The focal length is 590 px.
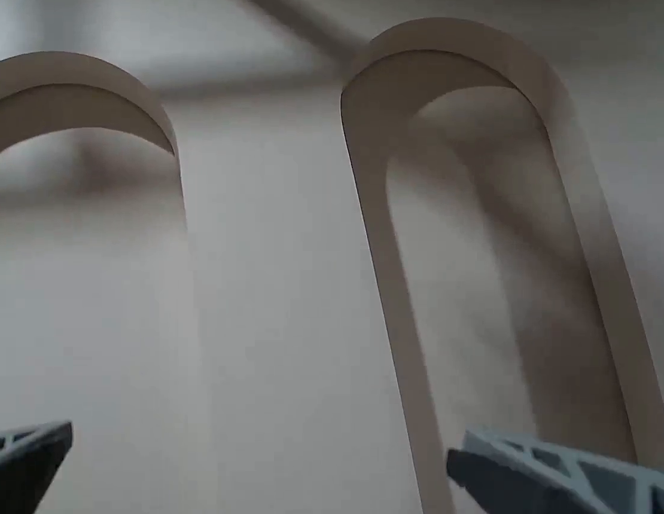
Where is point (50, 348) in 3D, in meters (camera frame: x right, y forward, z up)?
(-0.807, 1.588, -0.267)

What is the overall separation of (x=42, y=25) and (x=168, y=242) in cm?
78.1

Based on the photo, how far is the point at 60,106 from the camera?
1.797 m

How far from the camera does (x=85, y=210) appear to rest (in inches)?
67.70

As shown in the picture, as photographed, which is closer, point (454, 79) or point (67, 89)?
point (67, 89)

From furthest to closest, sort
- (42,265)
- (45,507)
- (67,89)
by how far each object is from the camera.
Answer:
1. (67,89)
2. (42,265)
3. (45,507)

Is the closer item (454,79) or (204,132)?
(204,132)

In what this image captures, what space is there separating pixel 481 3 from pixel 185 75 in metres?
1.037

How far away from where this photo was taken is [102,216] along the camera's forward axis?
1723 millimetres

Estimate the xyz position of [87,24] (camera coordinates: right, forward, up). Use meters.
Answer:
(-0.740, 1.691, 0.722)

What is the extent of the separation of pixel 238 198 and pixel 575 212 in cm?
114.3

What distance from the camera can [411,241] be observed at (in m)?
1.894

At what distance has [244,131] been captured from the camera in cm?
168.7

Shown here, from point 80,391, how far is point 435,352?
1.062 meters

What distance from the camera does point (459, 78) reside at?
6.908ft

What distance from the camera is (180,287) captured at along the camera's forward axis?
1709 millimetres

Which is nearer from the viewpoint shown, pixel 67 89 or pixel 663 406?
pixel 663 406

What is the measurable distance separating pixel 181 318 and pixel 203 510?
547 mm

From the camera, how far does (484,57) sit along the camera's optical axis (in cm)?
209.5

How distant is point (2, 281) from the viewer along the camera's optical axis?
1614mm

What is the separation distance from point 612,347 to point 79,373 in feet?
5.429

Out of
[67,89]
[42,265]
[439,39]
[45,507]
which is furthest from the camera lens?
[439,39]

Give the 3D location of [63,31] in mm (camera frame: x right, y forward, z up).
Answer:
(-810, 1669, 694)
